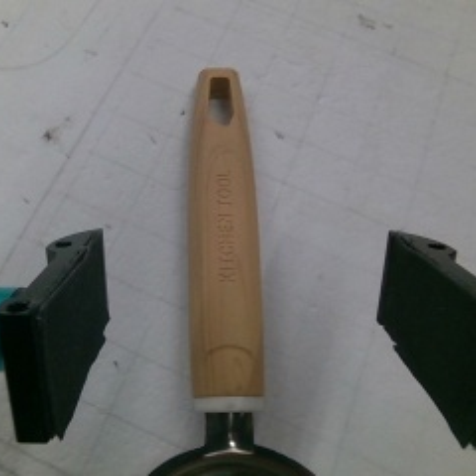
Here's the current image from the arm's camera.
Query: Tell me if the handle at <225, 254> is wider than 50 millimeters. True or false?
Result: false
